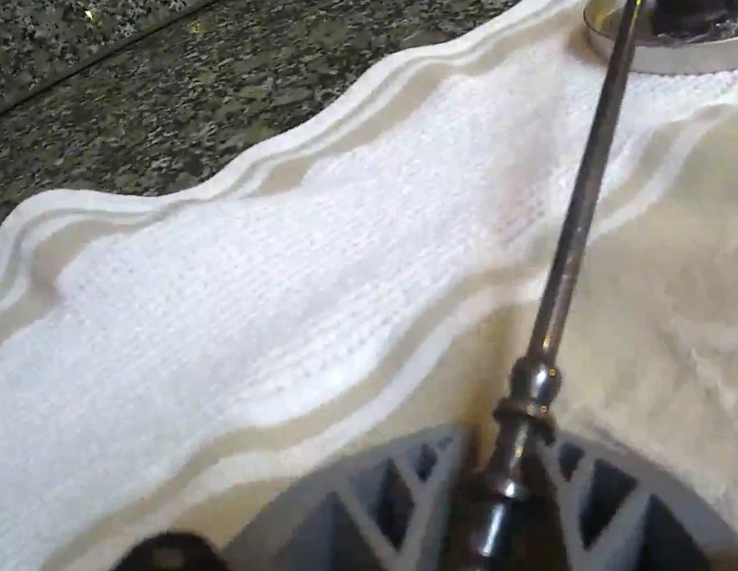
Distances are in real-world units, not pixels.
Question: Judging from the image, how far is pixel (671,121) from pixel (347,252)? Tell me briefly.
Answer: From pixel (671,121) to pixel (347,252) it is 9.2 cm.

Question: What distance is there between pixel (444,63) and pixel (363,374)? Use a full sentence.
Answer: Measured point to point, pixel (444,63) and pixel (363,374) are 14.3 cm apart.

Question: Compute the depth of pixel (440,175) in camera coordinates. Use a full sentence.
Answer: The estimated depth of pixel (440,175) from the camera is 19.1 cm.

Question: In this picture, how far from the camera is pixel (444,63)? Use a full sentence.
Answer: Relative to the camera, pixel (444,63) sits at a depth of 23.9 cm.

Question: Is pixel (347,252) farther from the camera than pixel (363,374), or is it the other way around? Use a full sentence.
Answer: Of the pair pixel (347,252) and pixel (363,374), the one farther out is pixel (347,252).

Question: whats closer to the camera pixel (597,15) or pixel (122,448)
Use a full sentence.
Answer: Comparing pixel (597,15) and pixel (122,448), the smaller distance from the camera belongs to pixel (122,448).

